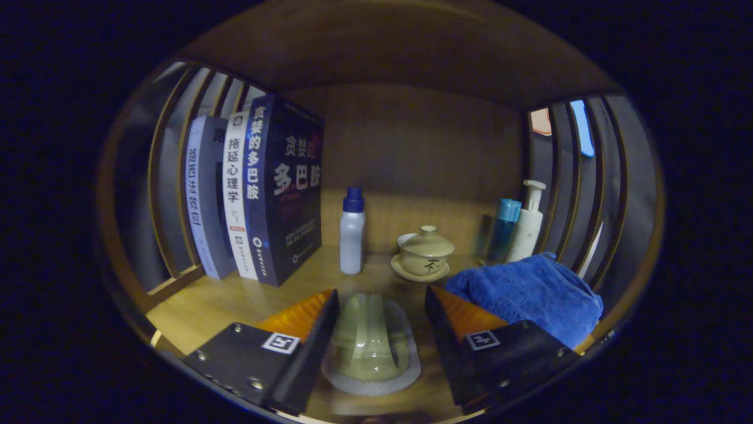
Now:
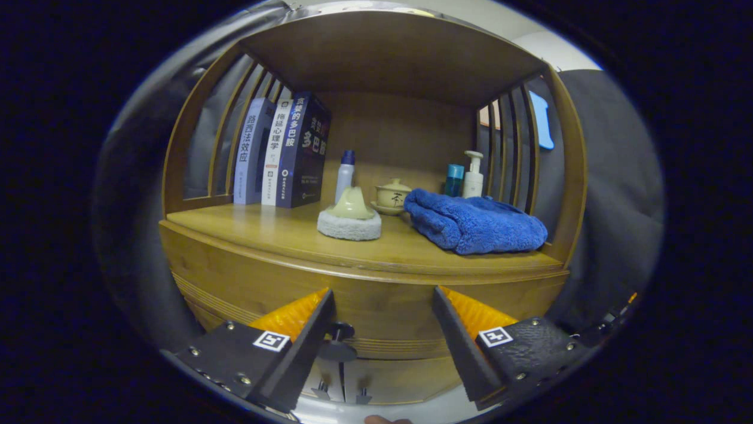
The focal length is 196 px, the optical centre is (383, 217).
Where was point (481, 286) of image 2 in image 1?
out of view
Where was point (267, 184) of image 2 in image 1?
[239, 253]
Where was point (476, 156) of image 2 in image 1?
[537, 188]
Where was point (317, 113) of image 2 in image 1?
[294, 127]
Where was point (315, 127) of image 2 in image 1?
[296, 151]
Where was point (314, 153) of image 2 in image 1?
[300, 192]
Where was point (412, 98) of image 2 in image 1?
[439, 91]
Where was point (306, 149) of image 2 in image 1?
[285, 194]
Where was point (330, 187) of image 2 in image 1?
[333, 230]
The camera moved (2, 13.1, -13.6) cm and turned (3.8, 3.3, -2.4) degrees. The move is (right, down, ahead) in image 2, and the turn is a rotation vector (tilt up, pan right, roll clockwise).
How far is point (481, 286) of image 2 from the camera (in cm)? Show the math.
Match in image 1: out of view, so can't triangulate
Estimated depth ≈ 14.3 cm
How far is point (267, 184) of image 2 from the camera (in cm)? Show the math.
Match in image 1: (239, 253)
Lens distortion: too large to triangulate
Estimated depth ≈ 32.2 cm
